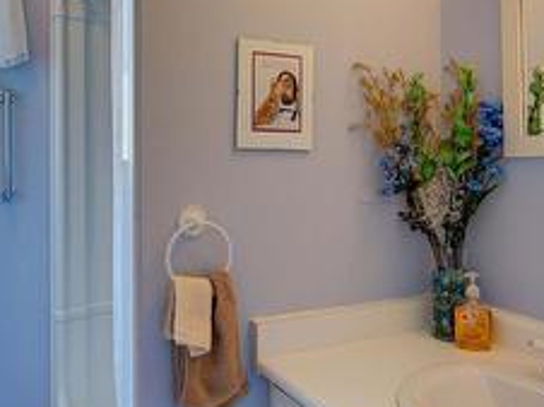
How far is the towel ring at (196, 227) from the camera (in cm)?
117.7
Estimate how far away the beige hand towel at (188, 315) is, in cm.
111.3
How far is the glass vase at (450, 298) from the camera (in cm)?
134.5
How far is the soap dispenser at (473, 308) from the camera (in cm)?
126.7
